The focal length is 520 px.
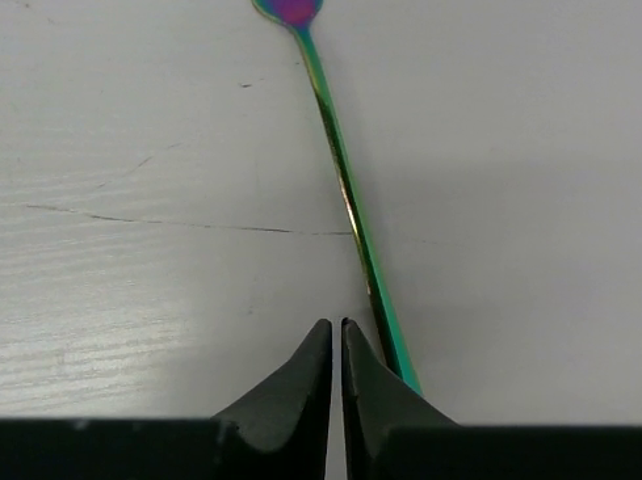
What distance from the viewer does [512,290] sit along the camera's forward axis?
16.8 centimetres

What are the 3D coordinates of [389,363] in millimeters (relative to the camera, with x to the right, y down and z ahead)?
(21, 39, 158)

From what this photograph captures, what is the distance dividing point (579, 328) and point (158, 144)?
14.9 centimetres

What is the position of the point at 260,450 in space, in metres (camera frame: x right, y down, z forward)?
(-0.005, 0.017, 0.042)

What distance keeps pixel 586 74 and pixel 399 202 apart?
0.09m

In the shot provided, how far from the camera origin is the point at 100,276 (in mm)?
146

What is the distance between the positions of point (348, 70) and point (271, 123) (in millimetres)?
31

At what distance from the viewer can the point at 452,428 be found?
3.4 centimetres

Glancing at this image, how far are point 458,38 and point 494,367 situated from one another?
0.11m

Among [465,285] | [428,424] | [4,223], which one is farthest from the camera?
[465,285]

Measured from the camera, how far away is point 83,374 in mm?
142

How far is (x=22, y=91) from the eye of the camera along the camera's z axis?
5.87 inches

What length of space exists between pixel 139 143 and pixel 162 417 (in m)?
0.08

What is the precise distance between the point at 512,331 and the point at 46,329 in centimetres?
14.1

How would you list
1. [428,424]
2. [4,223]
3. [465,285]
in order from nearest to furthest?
1. [428,424]
2. [4,223]
3. [465,285]

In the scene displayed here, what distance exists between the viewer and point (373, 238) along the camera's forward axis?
16.1 cm

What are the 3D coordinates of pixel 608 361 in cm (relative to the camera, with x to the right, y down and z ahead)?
(10.0, 4.2, 17.1)

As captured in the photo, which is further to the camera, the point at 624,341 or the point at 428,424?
the point at 624,341

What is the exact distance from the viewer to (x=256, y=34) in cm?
16.3

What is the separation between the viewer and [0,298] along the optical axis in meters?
0.14

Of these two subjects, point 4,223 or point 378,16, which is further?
point 378,16

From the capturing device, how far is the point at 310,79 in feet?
0.54

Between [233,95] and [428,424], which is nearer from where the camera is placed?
[428,424]
